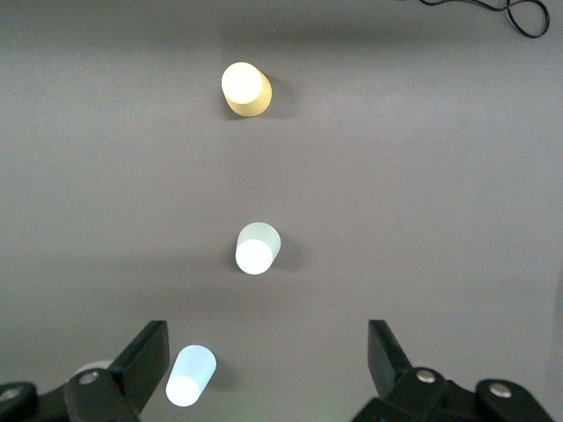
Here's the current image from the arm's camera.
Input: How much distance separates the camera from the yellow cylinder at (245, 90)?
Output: 47.4 cm
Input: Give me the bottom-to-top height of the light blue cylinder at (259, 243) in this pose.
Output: 8.6 cm
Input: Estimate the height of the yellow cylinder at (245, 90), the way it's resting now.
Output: 8.6 cm
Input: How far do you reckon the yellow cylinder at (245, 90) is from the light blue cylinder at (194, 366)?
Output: 46.0 cm
